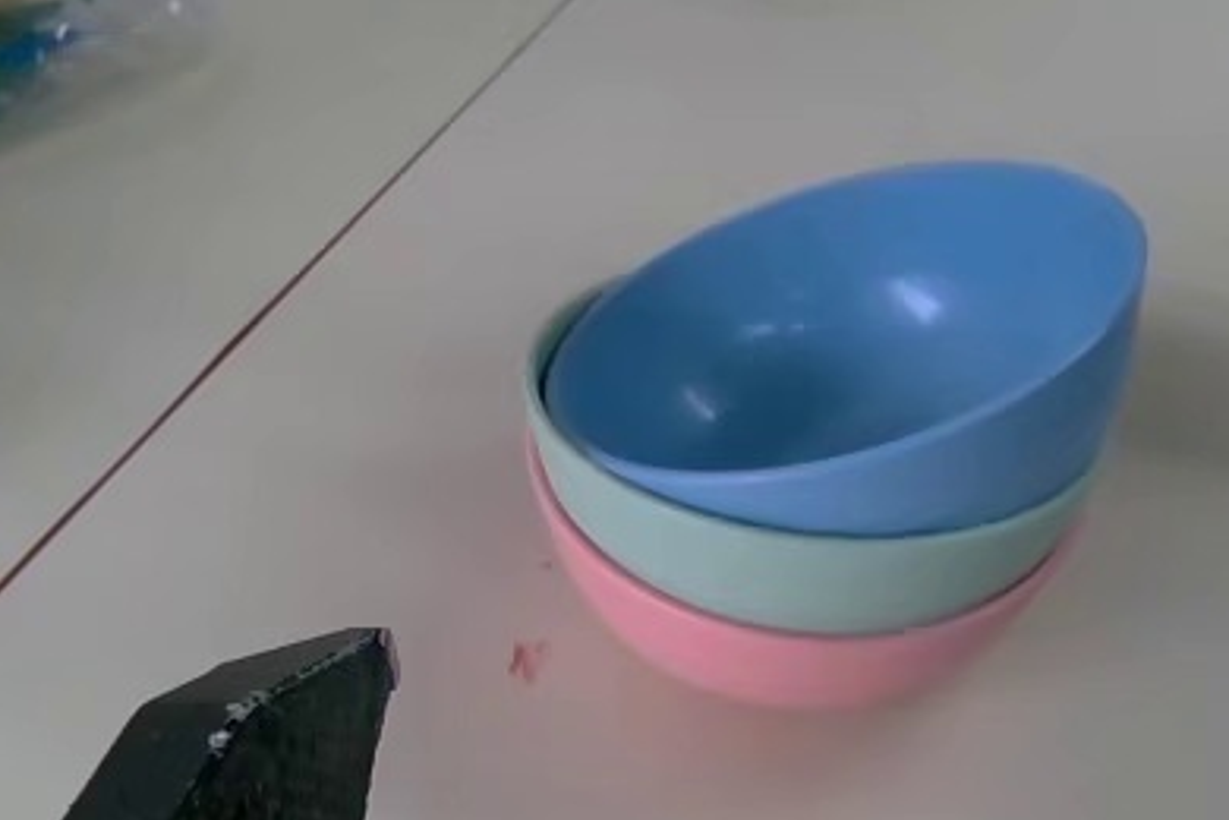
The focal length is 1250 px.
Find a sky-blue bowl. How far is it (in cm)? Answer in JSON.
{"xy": [887, 354], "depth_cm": 32.2}
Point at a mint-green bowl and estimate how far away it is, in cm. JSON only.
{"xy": [783, 578], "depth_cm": 23.4}
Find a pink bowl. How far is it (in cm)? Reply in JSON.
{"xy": [776, 670], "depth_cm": 25.3}
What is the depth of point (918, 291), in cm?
31.8
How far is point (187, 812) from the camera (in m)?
0.067
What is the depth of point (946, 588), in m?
0.241
